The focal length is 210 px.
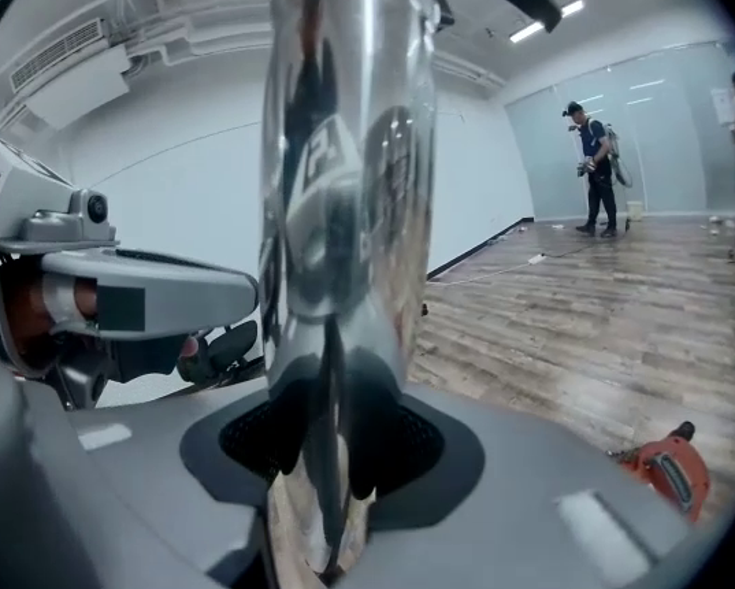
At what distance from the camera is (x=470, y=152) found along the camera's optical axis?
276.0 centimetres

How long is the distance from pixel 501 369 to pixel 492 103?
4.996m

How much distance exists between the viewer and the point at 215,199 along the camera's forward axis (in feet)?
4.397

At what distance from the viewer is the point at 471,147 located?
276.4 cm

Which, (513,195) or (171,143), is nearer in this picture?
(171,143)

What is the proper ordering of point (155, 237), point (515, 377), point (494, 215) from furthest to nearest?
point (494, 215)
point (155, 237)
point (515, 377)

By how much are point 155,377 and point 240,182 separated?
6.398 feet

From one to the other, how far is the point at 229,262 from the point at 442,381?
5.907ft

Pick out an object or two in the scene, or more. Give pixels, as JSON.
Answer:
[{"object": "vacuum cleaner", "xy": [663, 466]}, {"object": "wand", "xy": [348, 177]}]

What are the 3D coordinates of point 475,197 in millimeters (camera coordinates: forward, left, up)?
(2919, -1735, 1456)

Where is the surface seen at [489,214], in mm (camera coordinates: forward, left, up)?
(3145, -2081, 1282)

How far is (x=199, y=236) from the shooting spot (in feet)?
4.384

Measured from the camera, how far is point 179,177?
44.61 inches

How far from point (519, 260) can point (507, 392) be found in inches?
76.86

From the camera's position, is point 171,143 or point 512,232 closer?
point 171,143

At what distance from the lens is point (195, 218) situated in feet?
4.219

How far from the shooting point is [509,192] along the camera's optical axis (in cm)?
338.7

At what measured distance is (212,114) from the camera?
1.119 meters
